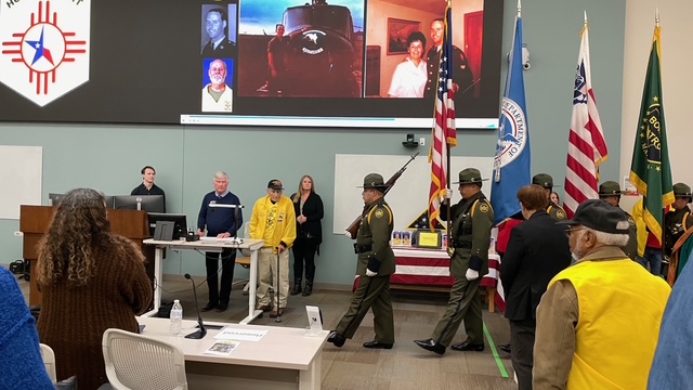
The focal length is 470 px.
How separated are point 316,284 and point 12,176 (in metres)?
5.33

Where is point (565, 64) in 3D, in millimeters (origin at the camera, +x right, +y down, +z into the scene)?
(3047, -1813, 6570)

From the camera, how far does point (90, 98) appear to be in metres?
7.46

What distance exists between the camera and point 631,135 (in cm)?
650

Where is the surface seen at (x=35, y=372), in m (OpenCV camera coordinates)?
(-0.51, 0.29, 0.77)

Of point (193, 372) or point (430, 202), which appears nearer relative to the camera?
point (193, 372)

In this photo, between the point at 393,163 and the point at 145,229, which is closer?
the point at 145,229

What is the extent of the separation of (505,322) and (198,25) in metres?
6.00

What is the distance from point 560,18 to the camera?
6551 millimetres

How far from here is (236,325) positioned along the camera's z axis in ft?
9.04

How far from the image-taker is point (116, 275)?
6.98 ft

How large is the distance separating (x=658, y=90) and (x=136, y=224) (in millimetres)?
5368

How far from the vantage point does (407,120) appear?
676 cm

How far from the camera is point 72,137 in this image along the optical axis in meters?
7.61

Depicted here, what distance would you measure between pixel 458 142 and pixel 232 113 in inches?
133

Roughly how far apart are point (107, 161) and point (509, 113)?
20.4 feet

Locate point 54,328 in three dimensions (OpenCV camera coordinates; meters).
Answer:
(-1.31, 0.60, 2.12)

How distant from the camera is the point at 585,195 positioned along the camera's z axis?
420 cm

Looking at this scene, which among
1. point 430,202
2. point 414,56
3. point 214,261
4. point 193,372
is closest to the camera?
point 193,372

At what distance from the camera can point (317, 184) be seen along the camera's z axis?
7066 millimetres

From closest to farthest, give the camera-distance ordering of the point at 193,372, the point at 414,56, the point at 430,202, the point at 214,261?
the point at 193,372, the point at 430,202, the point at 214,261, the point at 414,56

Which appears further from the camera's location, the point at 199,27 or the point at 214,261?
the point at 199,27

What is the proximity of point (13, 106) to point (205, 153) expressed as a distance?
10.9ft
